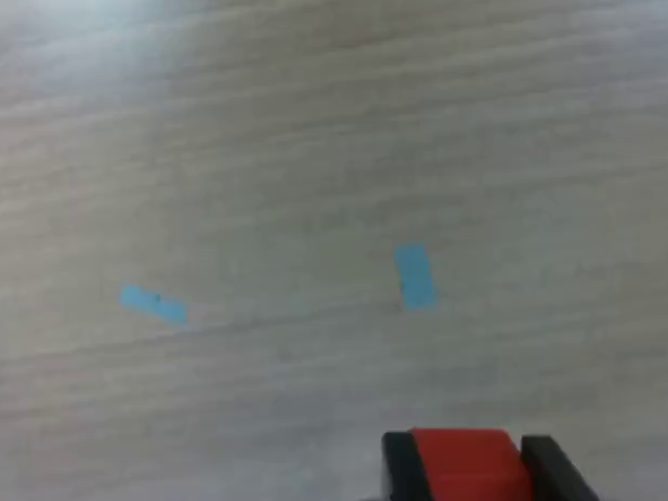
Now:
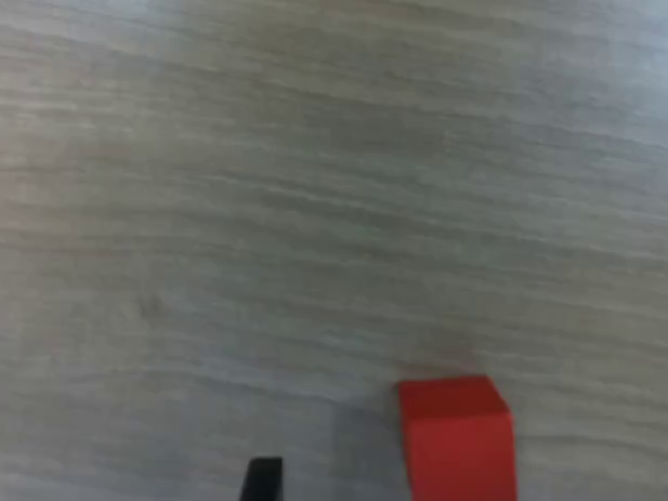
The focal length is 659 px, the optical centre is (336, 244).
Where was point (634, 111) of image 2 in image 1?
out of view
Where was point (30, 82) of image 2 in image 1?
[263, 463]
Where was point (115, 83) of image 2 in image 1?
[315, 446]
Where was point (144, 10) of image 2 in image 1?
[319, 398]
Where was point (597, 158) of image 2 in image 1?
[654, 383]
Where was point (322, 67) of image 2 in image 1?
[444, 391]
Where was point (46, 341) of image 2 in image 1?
out of view
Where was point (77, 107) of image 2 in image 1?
[296, 467]
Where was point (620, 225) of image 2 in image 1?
out of view
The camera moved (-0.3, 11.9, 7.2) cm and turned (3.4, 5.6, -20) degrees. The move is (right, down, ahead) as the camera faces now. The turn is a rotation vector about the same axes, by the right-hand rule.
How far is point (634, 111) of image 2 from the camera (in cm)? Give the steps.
Same point in image 1: out of view, so can't triangulate
Estimated depth ≈ 17.2 cm
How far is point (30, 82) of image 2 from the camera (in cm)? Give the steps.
Same point in image 1: (263, 463)
Lens distortion: small
Without the rotation = (263, 463) rotated by (-3.4, -5.6, 20) degrees = (115, 460)
Parallax in y = 460 - 82 = 378 px
Pixels from centre = 460 - 244 = 216 px
Depth = (focal length · move down - pixels from centre · move ahead) / parallax = (659 · 11.9 - 216 · 7.2) / 378 = (7842.1 - 1555.2) / 378 = 6286.9 / 378 = 16.6 cm
